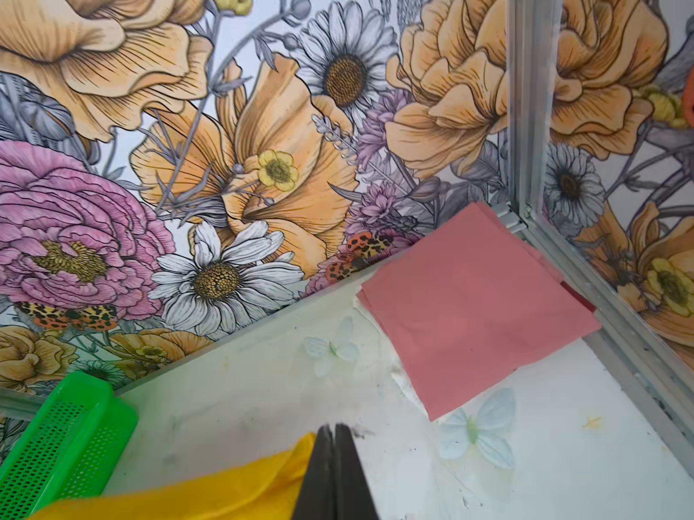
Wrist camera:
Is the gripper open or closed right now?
The gripper looks closed, with its dark fingers together.
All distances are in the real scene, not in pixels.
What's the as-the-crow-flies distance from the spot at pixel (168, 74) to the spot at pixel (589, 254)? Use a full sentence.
A string stretched from the spot at pixel (168, 74) to the spot at pixel (589, 254) would measure 23.9 inches.
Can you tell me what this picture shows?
A dark gripper reaches over a white table with pink and yellow fabric and a green basket on it, set against panels printed with large colorful flowers.
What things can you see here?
There is a folded pink cloth, a piece of yellow fabric, a green plastic basket, a white table and floral-patterned panels.
